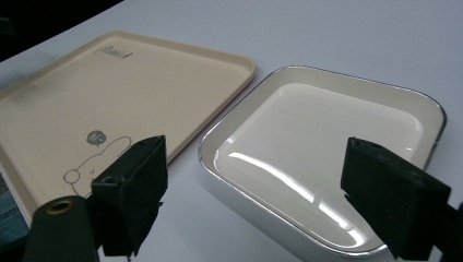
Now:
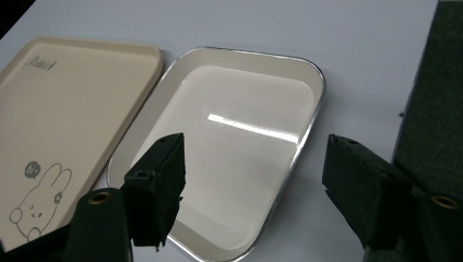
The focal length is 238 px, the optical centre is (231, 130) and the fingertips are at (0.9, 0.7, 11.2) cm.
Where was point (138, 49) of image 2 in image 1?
[227, 58]
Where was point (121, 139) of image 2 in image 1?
[205, 127]
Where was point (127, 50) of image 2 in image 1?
[214, 57]
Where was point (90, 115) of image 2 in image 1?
[168, 102]
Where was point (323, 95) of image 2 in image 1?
[440, 134]
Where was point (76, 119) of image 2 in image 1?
[152, 103]
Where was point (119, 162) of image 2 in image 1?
[209, 144]
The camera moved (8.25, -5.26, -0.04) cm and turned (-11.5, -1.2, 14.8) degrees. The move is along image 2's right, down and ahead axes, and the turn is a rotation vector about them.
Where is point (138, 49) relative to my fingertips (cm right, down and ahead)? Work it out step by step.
Same point in image 1: (227, 58)
Lens distortion: small
Corrected for the turn = (227, 58) rotated by (11.5, 1.2, -14.8) degrees = (206, 6)
Shift in x = 206 − 138 = 68 px
Pixels from centre = 206 − 231 = -25 px
Depth = (focal length × move right − pixels from centre × move ahead) ÷ shift = (238 × 8.25 − (-25) × (-0.04)) ÷ 68 = (1963.5 − 1) ÷ 68 = 1962.5 ÷ 68 = 28.9 cm
Right of the camera = (x − centre x) × depth ÷ focal length = (138 − 231) × 28.9 ÷ 238 = -11.3 cm
Down from the camera = (y − centre y) × depth ÷ focal length = (49 − 130) × 28.9 ÷ 238 = -9.8 cm
From the fingertips = (right, down, depth) − fingertips = (-11.3, -9.8, 28.9) − (0.9, 0.7, 11.2) = (-12.2, -10.5, 17.7) cm
Between the fingers? no
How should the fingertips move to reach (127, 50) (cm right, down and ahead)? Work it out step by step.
Same point in image 1: (214, 57)
Lens distortion: small
Corrected for the turn = (214, 57) rotated by (11.5, 1.2, -14.8) degrees = (192, 8)
Shift in x = 192 − 127 = 65 px
Pixels from centre = 192 − 231 = -39 px
Depth = (focal length × move right − pixels from centre × move ahead) ÷ shift = (238 × 8.25 − (-39) × (-0.04)) ÷ 65 = (1963.5 − 1.56) ÷ 65 = 1961.94 ÷ 65 = 30.2 cm
Right of the camera = (x − centre x) × depth ÷ focal length = (127 − 231) × 30.2 ÷ 238 = -13.2 cm
Down from the camera = (y − centre y) × depth ÷ focal length = (50 − 130) × 30.2 ÷ 238 = -10.2 cm
From the fingertips = (right, down, depth) − fingertips = (-13.2, -10.2, 30.2) − (0.9, 0.7, 11.2) = (-14.1, -10.9, 19.0) cm
Between the fingers? no
